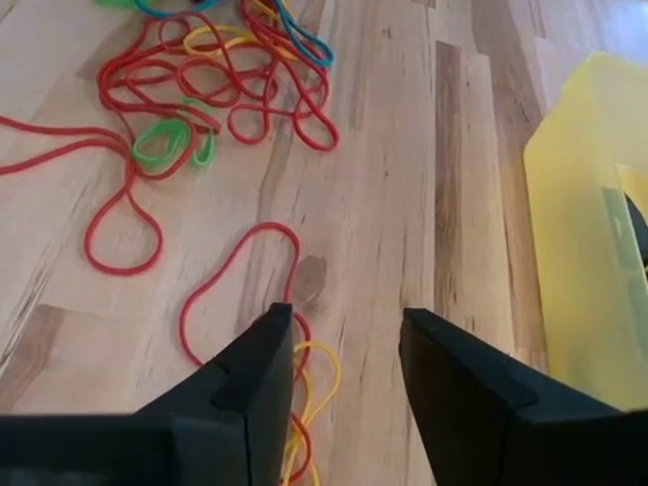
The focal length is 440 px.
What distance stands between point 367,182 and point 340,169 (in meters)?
0.017

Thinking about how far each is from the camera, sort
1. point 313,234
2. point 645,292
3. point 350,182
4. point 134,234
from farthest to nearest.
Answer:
point 350,182 > point 313,234 > point 134,234 > point 645,292

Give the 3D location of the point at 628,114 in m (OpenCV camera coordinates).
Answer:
(0.189, -0.080, 0.274)

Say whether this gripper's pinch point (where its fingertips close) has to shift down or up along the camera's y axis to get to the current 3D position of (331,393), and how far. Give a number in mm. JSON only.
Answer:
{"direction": "down", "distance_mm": 45}

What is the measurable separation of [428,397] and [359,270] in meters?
0.135

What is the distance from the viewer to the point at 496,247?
0.248 m

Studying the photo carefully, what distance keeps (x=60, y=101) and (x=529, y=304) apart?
26.9 cm

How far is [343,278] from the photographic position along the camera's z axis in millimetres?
215

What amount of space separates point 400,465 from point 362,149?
0.167 metres

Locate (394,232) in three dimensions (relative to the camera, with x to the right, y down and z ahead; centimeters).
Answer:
(3.8, -0.5, 23.6)

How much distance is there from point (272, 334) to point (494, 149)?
24.9 cm

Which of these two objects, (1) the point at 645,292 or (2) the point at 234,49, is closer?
(1) the point at 645,292

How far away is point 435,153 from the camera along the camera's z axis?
0.273 m

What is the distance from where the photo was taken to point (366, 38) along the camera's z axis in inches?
12.25

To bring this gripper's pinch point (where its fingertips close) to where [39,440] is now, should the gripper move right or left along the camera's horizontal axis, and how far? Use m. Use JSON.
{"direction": "left", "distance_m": 0.030}

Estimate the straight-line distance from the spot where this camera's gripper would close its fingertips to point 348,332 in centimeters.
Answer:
9.5

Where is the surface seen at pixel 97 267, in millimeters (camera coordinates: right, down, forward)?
(-99, 11, 187)

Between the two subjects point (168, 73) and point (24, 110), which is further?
point (168, 73)

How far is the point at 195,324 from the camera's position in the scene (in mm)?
186

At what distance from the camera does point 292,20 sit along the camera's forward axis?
296mm

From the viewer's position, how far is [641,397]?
15.9 cm

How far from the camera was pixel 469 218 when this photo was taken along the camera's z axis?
254 millimetres

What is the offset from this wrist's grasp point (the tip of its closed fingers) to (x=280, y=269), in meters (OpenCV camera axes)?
(-0.028, -0.006, 0.100)

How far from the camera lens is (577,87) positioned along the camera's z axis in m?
0.246

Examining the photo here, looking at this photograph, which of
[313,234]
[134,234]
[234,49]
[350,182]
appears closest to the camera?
[134,234]

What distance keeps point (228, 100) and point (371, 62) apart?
4.25 inches

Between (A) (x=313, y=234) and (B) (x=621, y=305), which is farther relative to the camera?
(A) (x=313, y=234)
